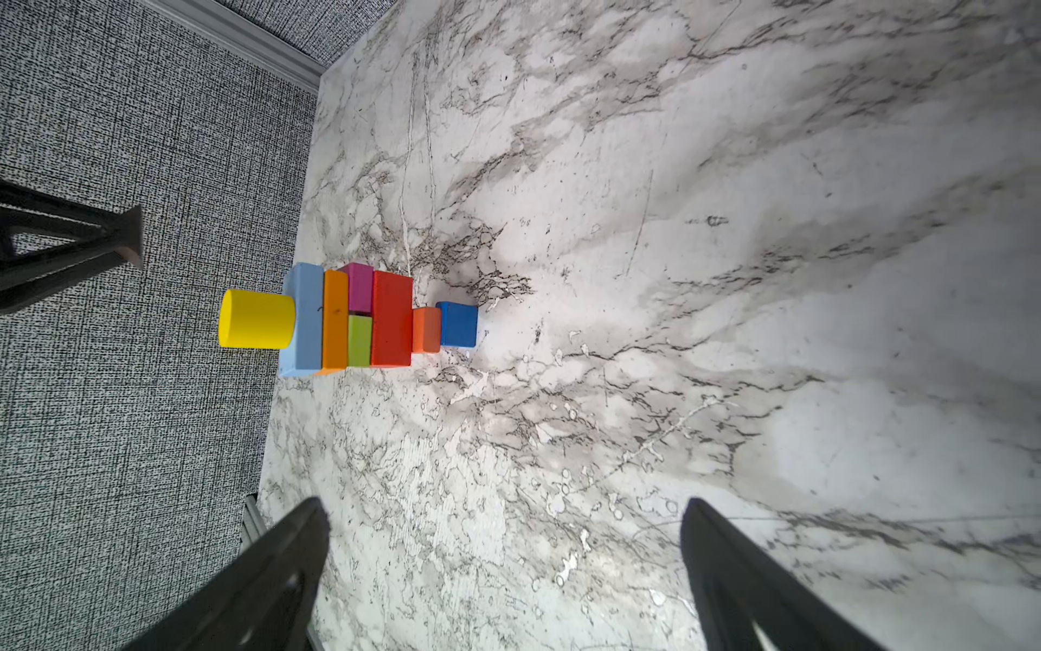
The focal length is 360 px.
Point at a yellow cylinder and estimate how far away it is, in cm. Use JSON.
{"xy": [258, 317], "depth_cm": 19.7}
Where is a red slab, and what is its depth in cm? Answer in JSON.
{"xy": [392, 288], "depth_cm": 25.1}
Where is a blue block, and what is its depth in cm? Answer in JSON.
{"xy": [305, 279], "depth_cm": 21.7}
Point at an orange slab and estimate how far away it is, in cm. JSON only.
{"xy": [334, 306], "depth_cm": 22.4}
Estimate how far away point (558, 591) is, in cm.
20.6
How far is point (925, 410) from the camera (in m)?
0.121
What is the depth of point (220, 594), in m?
0.064
